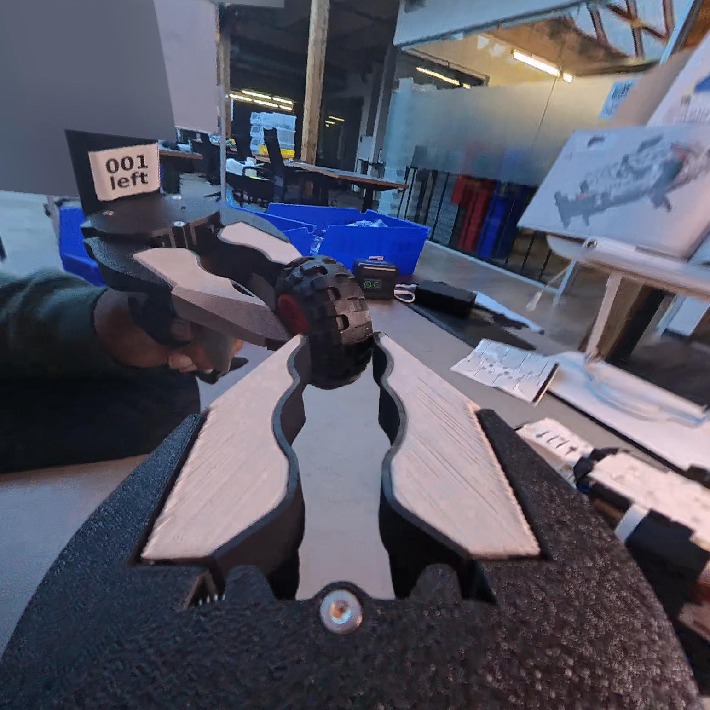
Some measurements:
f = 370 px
Which sits closer to the camera, the point at (99, 372) or the point at (71, 605), in this frame?
A: the point at (99, 372) B: the point at (71, 605)
=> B
If you measured straight from the point at (307, 696) to the point at (71, 605) with a ruler, what would you get?
A: 2.3 centimetres B: 3.9 centimetres
=> B
How far do you reckon the point at (641, 323) is from the point at (351, 462)?
A: 140.1 centimetres B: 207.7 centimetres
=> B
